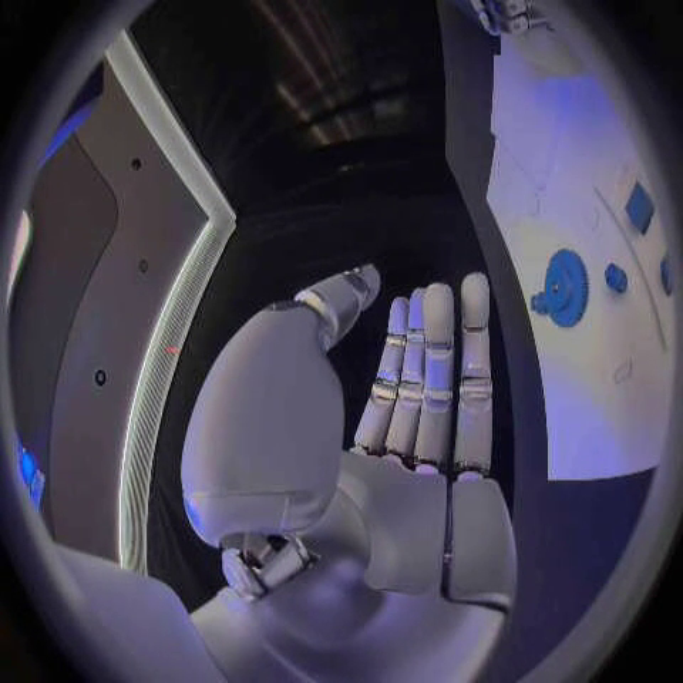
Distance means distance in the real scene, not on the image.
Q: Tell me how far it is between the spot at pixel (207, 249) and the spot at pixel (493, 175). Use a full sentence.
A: As the crow flies, the spot at pixel (207, 249) to the spot at pixel (493, 175) is 172.0 cm.
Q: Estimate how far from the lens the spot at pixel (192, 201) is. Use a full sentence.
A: In camera coordinates, the spot at pixel (192, 201) has a depth of 115.0 cm.
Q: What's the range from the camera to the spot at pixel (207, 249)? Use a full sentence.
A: The camera is separated from the spot at pixel (207, 249) by 123.7 cm.
